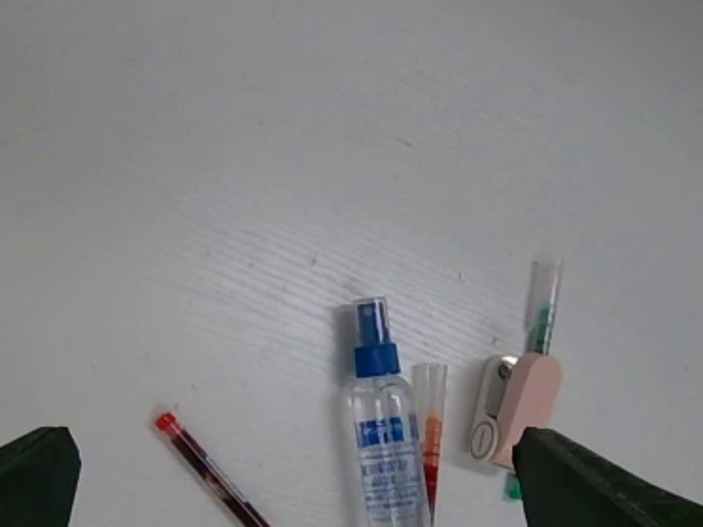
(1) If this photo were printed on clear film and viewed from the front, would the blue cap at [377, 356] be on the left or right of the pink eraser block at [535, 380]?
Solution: Left
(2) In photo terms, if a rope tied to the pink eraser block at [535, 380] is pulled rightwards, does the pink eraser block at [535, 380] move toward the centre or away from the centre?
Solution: Away from the centre
